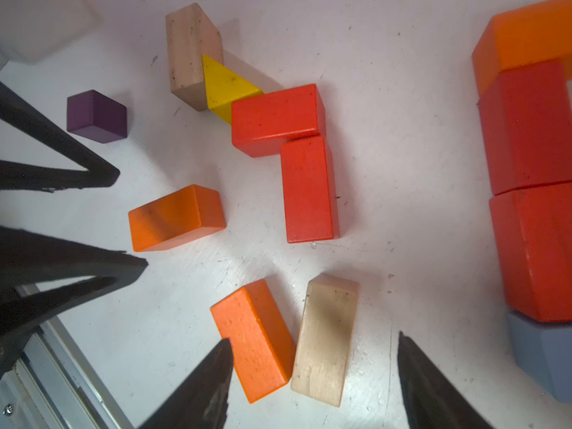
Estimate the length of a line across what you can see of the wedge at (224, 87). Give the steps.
True size ≈ 2.9 cm
Opposite edges: (210, 109), (234, 72)
Size in pixels = √((234 - 210)² + (109 - 72)²) = 44 px
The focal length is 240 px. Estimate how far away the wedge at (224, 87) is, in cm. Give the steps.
Depth = focal length · true size / size in pixels = 240 · 2.9 / 44 = 15.8 cm
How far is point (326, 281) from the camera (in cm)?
14.6
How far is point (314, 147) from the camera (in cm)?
14.7
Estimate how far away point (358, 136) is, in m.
0.170
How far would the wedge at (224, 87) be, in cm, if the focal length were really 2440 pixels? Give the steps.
Depth = focal length · true size / size in pixels = 2440 · 2.9 / 44 = 160.8 cm
